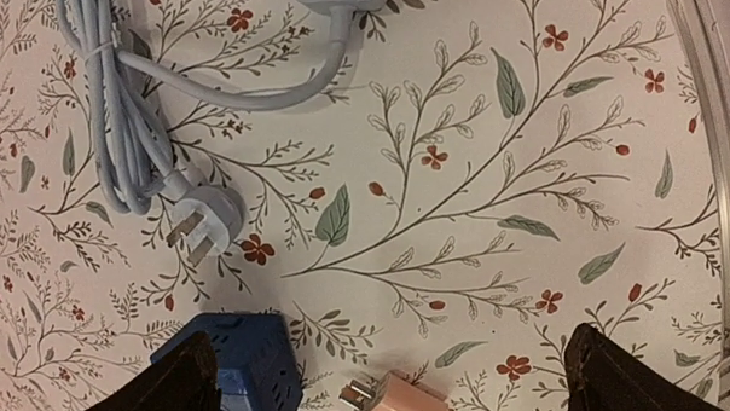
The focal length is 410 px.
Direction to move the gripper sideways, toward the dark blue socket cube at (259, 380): left.
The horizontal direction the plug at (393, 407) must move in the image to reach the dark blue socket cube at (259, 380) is left.
